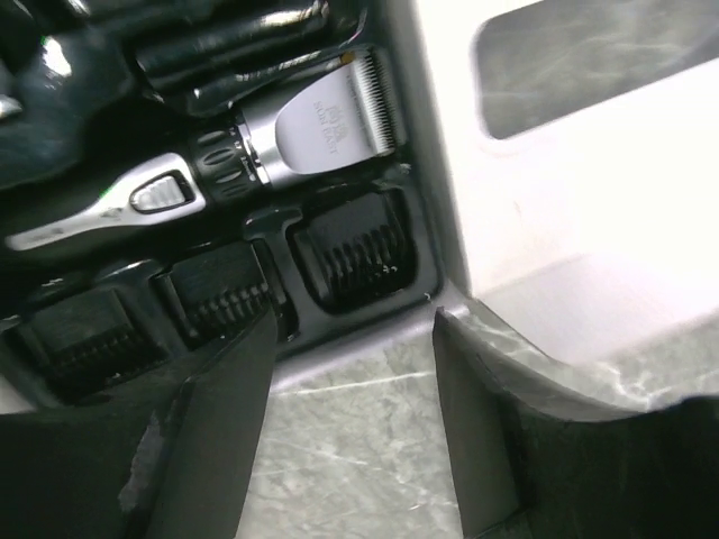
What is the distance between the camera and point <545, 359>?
Roughly 33.5 cm.
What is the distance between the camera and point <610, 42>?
Roughly 22.9 cm.
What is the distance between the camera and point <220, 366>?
Roughly 9.6 cm.
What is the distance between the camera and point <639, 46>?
Roughly 23.5 cm.
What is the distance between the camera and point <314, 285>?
Roughly 19.9 cm.
